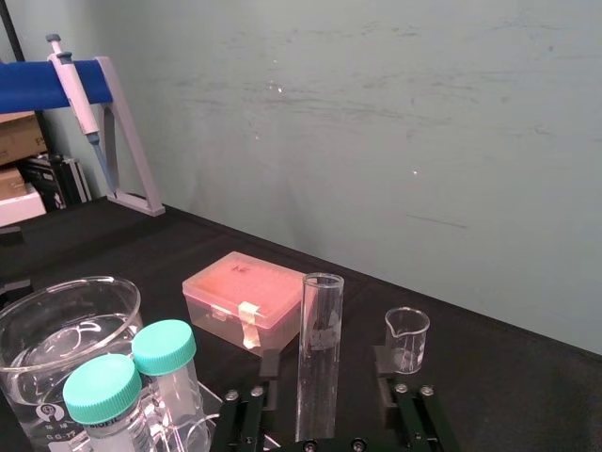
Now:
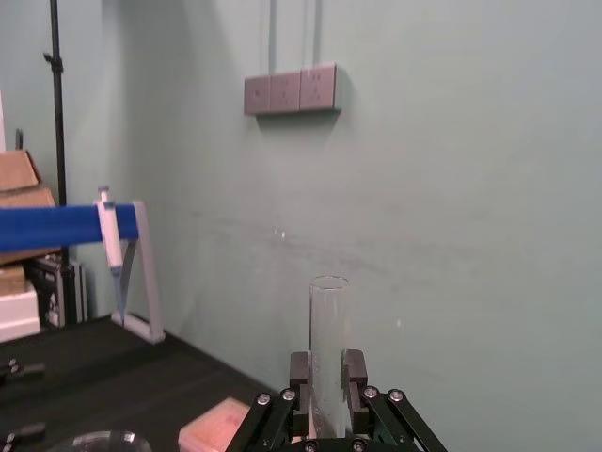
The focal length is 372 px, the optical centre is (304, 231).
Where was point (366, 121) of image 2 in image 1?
out of view
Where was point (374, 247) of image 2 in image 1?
[385, 86]
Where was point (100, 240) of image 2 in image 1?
[67, 105]
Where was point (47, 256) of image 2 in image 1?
[39, 156]
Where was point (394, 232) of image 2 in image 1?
[408, 63]
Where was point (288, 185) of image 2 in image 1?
[278, 25]
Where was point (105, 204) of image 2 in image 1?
[60, 57]
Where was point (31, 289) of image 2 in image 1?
[33, 191]
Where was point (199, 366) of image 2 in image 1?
[204, 232]
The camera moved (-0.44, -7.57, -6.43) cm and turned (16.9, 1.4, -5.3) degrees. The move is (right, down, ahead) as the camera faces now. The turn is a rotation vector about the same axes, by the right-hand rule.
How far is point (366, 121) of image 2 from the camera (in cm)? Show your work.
Match in image 1: out of view, so can't triangulate
Depth by eye ~ 76.5 cm
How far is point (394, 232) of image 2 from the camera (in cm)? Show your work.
Match in image 1: (408, 63)
Lens distortion: small
With the camera's turn undone = (408, 63) rotated by (-16.9, -1.4, 5.3) degrees = (400, 192)
Parallax in y = 192 - 232 = -40 px
Pixels from centre = 192 - 231 = -39 px
Depth = (focal length * move down - pixels from centre * move ahead) / parallax = (372 * (-7.57) - (-39) * (-6.43)) / (-40) = (-2816.04 - 250.77) / (-40) = -3066.81 / (-40) = 76.7 cm
